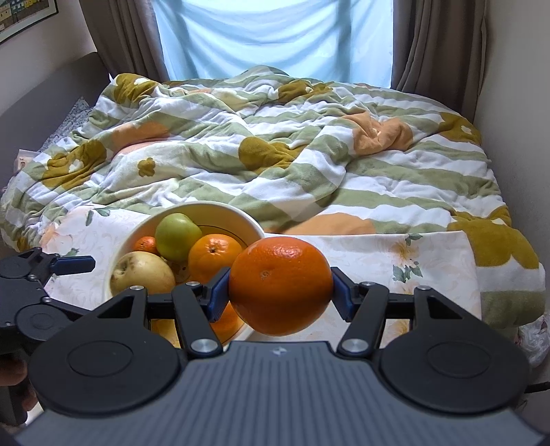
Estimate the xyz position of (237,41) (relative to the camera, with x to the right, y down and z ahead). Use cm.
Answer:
(-22.4, -92.3, 114.6)

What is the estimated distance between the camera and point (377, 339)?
6.1cm

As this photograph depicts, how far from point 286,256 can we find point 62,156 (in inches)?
43.87

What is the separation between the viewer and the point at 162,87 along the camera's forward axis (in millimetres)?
855

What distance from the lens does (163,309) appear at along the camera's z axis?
0.084m

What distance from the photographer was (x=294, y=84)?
944mm

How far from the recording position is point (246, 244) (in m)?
0.274

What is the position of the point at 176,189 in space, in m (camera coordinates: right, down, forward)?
(-0.271, -0.060, 0.643)

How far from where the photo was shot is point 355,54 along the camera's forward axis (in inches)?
42.47

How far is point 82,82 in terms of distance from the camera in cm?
101.6

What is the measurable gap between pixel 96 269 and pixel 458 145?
0.936m

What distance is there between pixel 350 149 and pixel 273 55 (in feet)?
2.884

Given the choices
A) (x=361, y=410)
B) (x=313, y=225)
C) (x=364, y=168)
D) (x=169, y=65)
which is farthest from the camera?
(x=169, y=65)

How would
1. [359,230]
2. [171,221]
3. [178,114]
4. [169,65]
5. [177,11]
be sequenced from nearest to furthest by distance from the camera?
[171,221] → [359,230] → [178,114] → [177,11] → [169,65]

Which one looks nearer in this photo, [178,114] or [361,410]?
[361,410]

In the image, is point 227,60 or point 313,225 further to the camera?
point 227,60

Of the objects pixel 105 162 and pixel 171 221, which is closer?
pixel 171 221

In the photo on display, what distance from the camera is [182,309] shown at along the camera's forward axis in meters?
0.076

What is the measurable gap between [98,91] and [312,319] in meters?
1.707

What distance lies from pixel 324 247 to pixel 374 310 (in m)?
0.223

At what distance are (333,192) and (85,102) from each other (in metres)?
1.436

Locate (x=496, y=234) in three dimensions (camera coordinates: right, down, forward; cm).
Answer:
(40.1, 4.1, 34.2)

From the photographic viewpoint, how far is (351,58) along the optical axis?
110.1cm
